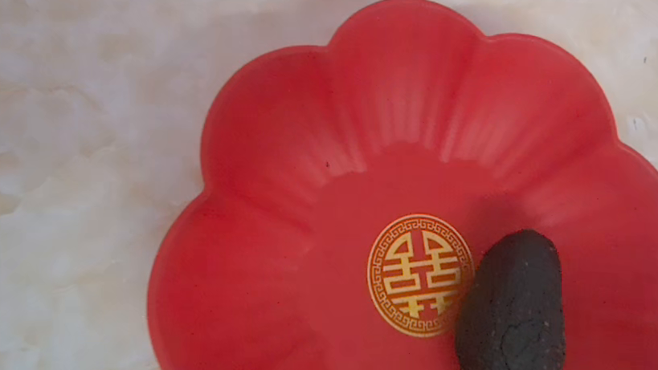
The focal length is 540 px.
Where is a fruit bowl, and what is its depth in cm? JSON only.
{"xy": [404, 141], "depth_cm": 31.1}
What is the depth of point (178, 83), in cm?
30.0
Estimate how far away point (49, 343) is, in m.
0.248
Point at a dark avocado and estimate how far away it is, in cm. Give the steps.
Location: (511, 342)
Edges: (455, 338), (564, 338)
Span in the image = 564 - 455 = 109 px
True span ~ 5.0 cm
Depth = focal length * true span / span in the image = 540 * 5.0 / 109 = 24.8 cm
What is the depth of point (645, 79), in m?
0.368
